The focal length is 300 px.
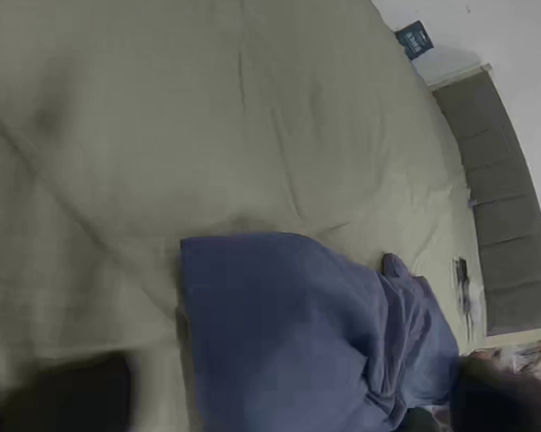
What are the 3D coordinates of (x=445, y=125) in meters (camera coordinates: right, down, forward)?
(0.714, -0.379, 1.074)

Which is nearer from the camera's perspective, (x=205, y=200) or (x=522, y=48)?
(x=205, y=200)

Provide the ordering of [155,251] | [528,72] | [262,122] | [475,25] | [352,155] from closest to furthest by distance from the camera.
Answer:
[155,251] < [262,122] < [352,155] < [475,25] < [528,72]

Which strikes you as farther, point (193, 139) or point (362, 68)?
point (362, 68)

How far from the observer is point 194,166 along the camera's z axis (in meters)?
0.158

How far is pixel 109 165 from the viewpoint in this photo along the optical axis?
12.1cm

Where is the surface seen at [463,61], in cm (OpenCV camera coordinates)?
(89.8, -74.6, 112.2)

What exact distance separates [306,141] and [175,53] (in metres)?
0.129

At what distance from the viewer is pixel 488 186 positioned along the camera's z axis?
94.6 centimetres

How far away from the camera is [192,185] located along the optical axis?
6.05 inches

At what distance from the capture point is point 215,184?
6.49 inches

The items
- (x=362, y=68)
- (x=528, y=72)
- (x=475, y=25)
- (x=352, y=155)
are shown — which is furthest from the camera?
(x=528, y=72)

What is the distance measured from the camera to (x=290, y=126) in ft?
0.770

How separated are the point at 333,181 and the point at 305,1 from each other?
270mm

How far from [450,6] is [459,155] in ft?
2.050

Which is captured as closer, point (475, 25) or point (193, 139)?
point (193, 139)

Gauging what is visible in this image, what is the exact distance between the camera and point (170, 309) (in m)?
0.128

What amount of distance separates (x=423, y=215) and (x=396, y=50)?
2.133 ft

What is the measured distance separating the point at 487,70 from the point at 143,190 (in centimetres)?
156.1

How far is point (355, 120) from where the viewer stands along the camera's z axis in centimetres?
34.7

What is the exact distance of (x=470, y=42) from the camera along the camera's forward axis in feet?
3.314

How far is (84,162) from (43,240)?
3.7cm

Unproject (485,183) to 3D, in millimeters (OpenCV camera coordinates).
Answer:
(814, -129, 955)
